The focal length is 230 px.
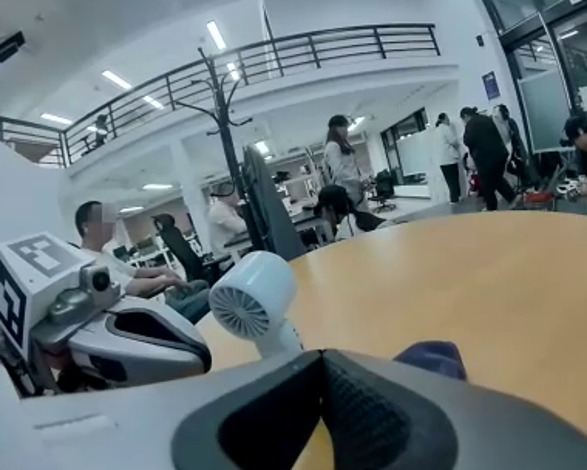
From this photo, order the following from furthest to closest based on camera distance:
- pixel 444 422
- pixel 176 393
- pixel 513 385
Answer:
pixel 513 385 > pixel 176 393 > pixel 444 422

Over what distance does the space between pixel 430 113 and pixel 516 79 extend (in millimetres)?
1235

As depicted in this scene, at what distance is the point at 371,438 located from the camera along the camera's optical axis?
6.3 centimetres

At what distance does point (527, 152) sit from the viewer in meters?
1.542

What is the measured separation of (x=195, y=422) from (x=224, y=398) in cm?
1.4

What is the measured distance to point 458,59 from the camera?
180.9 centimetres

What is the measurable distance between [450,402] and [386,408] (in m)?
0.020

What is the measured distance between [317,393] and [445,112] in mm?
3330

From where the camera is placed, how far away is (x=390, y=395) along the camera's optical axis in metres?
0.060

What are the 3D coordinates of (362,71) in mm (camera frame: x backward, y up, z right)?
(-2100, 1750, 675)

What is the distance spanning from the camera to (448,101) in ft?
7.215

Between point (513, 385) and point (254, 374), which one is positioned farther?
point (513, 385)

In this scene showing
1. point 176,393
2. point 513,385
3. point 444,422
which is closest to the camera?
point 444,422

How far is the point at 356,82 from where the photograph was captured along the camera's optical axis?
2.191m

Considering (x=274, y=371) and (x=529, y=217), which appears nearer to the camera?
(x=274, y=371)

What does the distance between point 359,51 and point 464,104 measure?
1.347m

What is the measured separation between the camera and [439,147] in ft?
7.391

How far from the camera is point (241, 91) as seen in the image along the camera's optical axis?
2301 millimetres

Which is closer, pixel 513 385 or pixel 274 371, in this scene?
pixel 274 371

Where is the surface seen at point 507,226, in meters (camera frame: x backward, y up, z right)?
(-0.365, 0.022, 0.449)

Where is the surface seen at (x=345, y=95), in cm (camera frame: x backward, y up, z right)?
(-228.9, 155.1, 52.8)

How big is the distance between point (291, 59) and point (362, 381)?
298.5 cm

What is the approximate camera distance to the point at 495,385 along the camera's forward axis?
13.4cm
